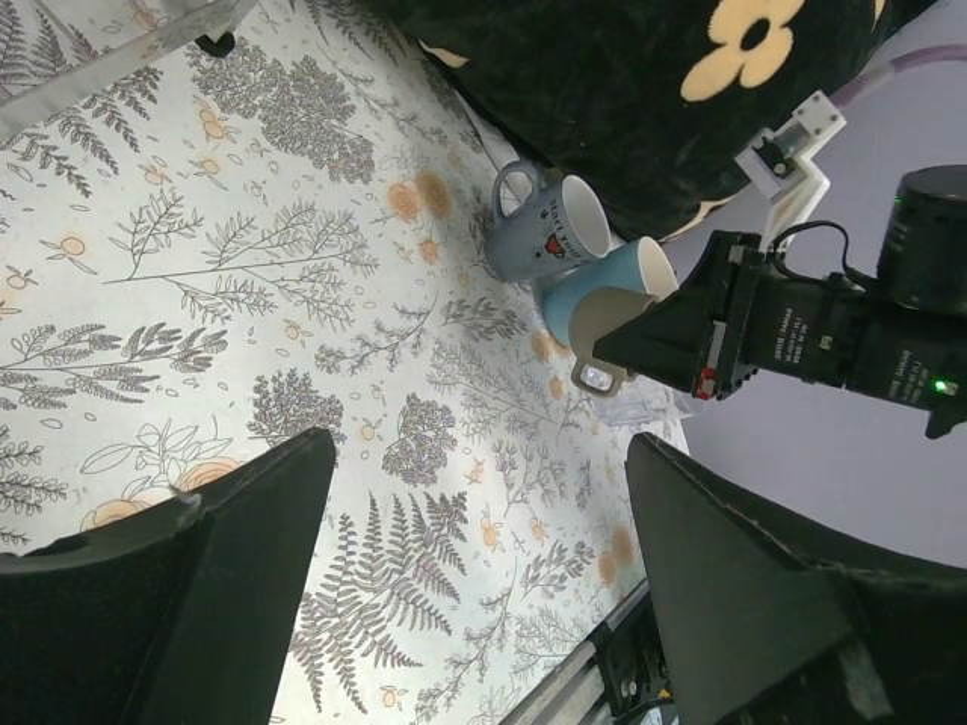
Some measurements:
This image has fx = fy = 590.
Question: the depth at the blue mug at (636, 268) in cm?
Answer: Around 47.6cm

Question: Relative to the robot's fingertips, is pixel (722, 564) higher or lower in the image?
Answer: Lower

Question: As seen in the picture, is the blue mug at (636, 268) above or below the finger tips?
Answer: Above

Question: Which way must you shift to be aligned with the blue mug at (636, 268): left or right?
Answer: Right

